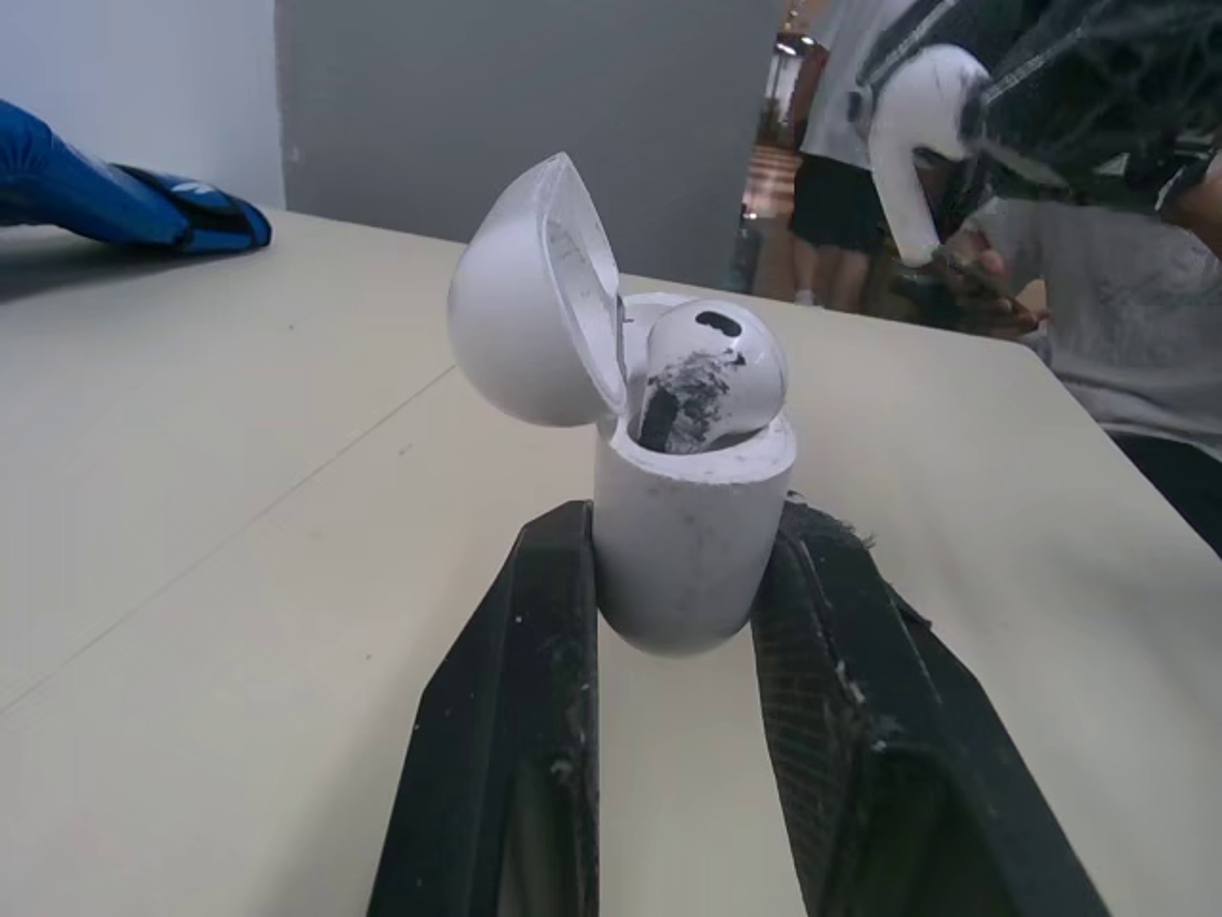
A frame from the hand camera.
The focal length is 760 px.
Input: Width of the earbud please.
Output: about 0.5 inches
